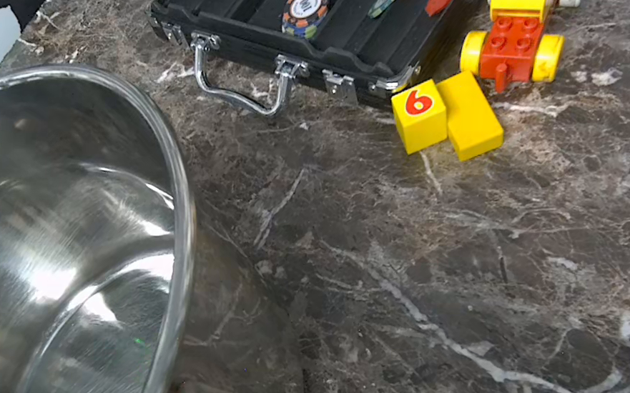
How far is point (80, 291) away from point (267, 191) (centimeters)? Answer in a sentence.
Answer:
I get 15.9 cm.
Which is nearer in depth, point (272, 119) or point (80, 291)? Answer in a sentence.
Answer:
That's point (80, 291).
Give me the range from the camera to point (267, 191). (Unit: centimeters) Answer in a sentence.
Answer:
The camera is 38.6 cm from point (267, 191).
